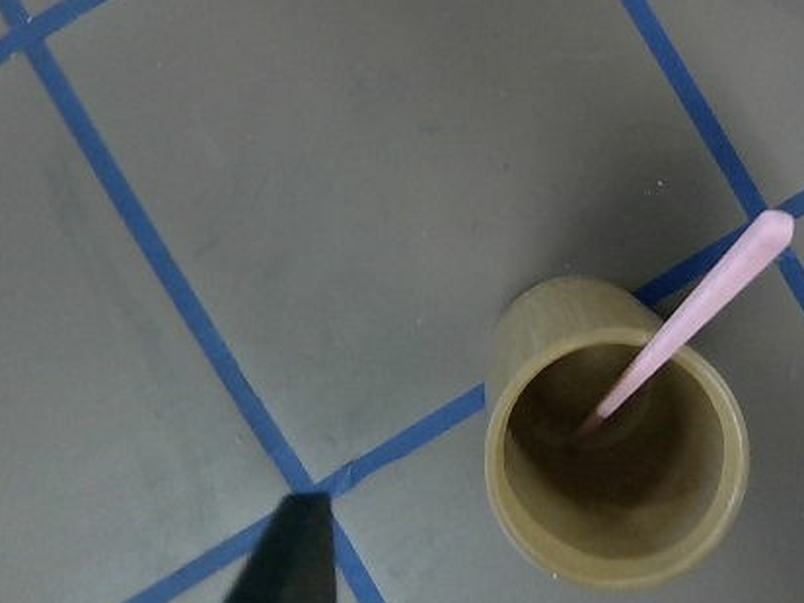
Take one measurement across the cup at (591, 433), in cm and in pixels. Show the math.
Actual size ≈ 8.0 cm
Edge pixels: (487, 433), (744, 433)
Size in pixels = 744 - 487 = 257 px
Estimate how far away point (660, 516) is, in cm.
30.9
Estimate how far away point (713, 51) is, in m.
0.406
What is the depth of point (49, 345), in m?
0.394
